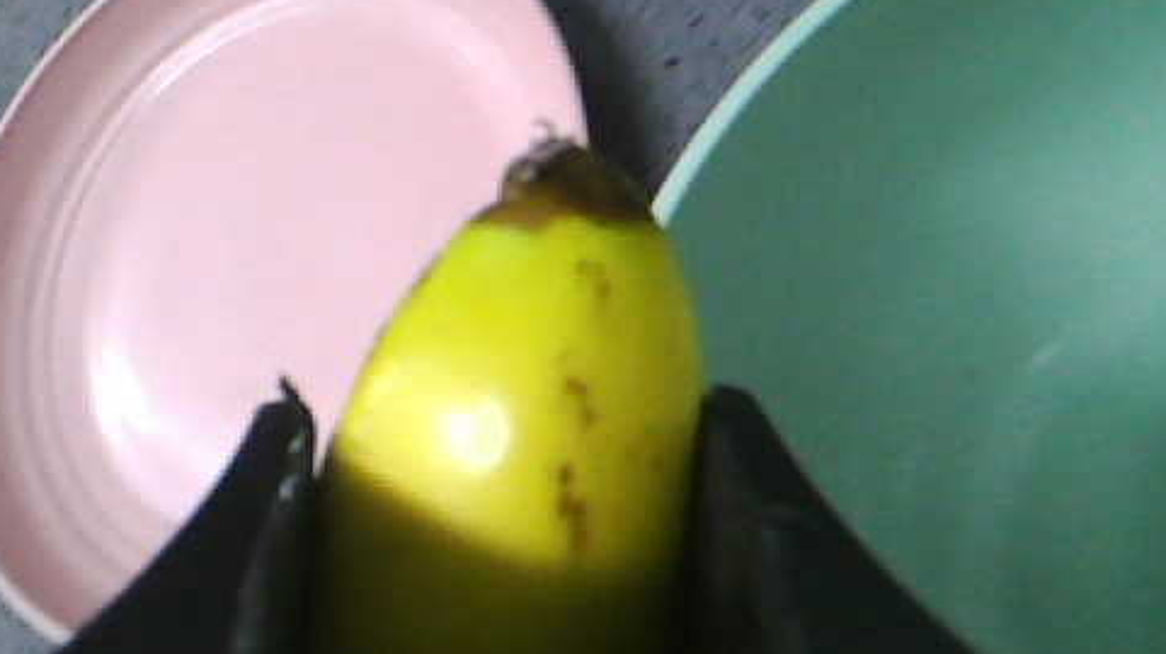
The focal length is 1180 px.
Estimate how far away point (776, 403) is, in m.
0.20
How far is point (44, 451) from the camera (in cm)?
32.2
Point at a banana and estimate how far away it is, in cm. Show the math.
Location: (503, 502)
Edge pixels: (334, 438), (688, 482)
Apparent span = √((688 − 334)² + (482 − 438)²) = 357 px
Actual span ≈ 2.9 cm
Distance from the camera = focal length × actual span ÷ apparent span = 1180 × 2.9 ÷ 357 = 9.6 cm
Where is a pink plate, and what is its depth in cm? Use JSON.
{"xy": [226, 170], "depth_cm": 33.6}
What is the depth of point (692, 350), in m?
0.10
